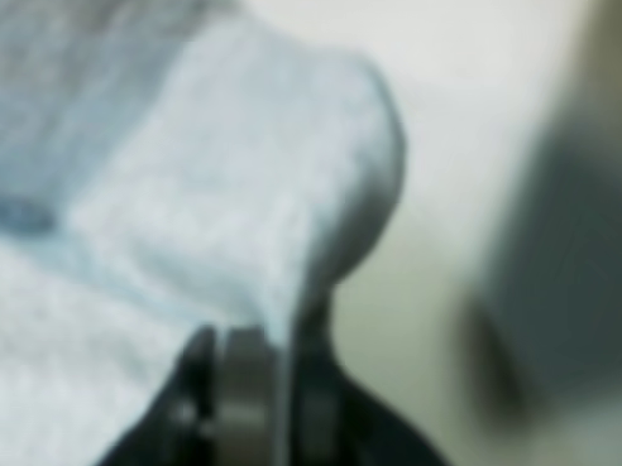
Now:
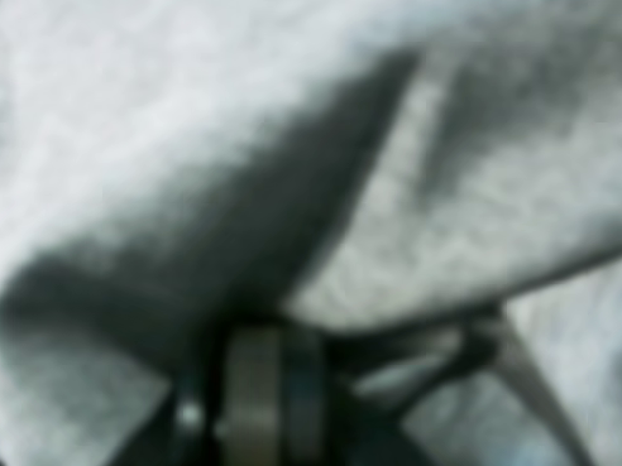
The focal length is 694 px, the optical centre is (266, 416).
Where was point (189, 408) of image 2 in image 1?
on the gripper
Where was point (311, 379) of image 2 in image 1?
on the gripper
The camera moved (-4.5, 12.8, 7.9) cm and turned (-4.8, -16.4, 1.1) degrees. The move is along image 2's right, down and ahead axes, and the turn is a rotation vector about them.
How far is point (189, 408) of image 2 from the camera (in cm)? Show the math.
Match in image 1: it moves with the camera, so can't triangulate
Depth by eye: about 9.8 cm
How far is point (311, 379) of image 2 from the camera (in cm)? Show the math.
Match in image 1: it moves with the camera, so can't triangulate
Depth by eye: about 9.7 cm
